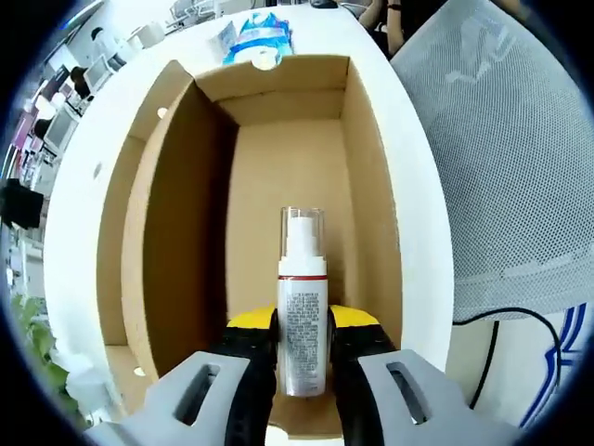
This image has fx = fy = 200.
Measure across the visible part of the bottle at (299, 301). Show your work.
Real span ≈ 2.7 cm
Endpoints: (277, 301), (327, 301)
Span in pixels = 327 - 277 = 50 px
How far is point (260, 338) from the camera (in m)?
0.073
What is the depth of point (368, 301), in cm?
13.6
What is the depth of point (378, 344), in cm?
6.6
